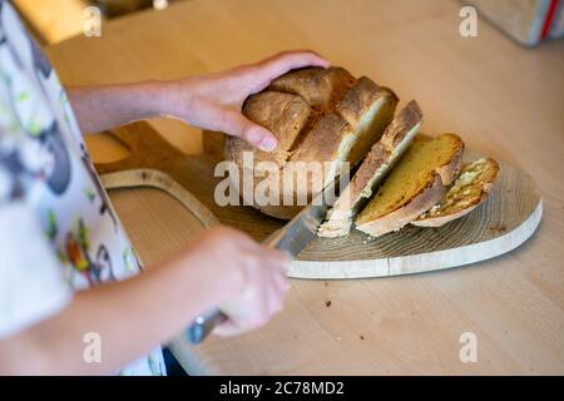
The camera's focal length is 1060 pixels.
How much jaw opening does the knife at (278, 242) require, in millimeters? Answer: 31
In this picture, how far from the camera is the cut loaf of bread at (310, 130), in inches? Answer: 39.6
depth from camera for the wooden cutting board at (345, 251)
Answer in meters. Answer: 0.993
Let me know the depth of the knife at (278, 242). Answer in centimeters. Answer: 90.8
